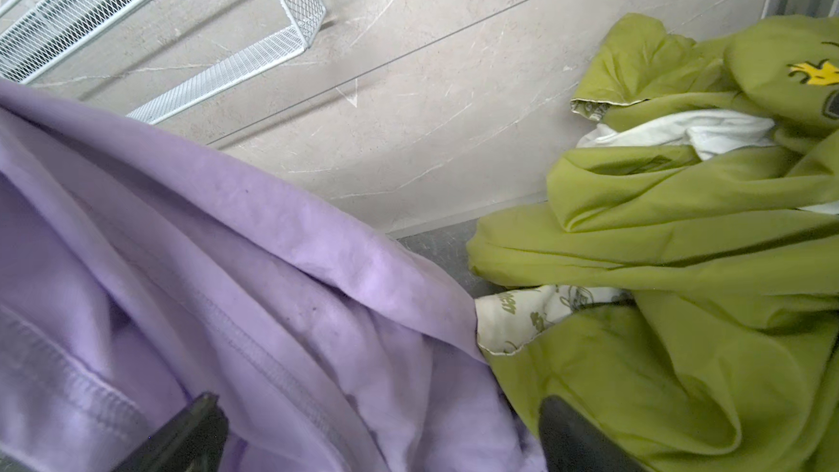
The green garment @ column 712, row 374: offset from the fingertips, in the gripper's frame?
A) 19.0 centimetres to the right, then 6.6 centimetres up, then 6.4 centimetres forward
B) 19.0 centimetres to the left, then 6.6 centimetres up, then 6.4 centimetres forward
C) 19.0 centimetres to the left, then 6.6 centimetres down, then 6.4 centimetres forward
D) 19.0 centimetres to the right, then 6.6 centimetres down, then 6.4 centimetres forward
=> D
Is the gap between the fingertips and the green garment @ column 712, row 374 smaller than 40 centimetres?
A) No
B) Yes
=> B
